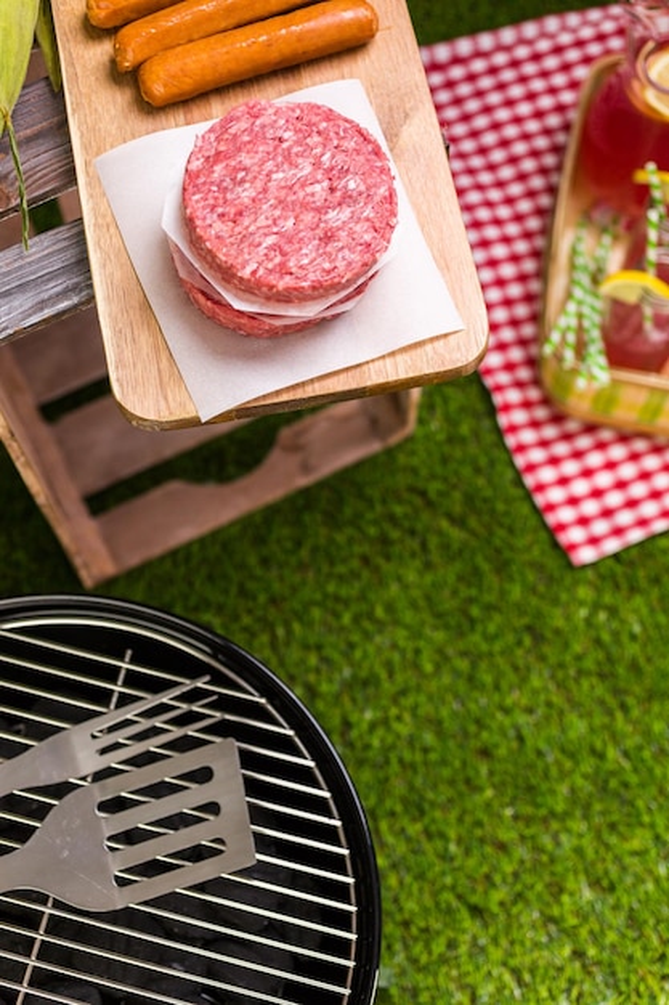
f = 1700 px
What width must the gripper clear to close on the stacked ground meat patty @ 284,217?
Roughly 10.5 cm.
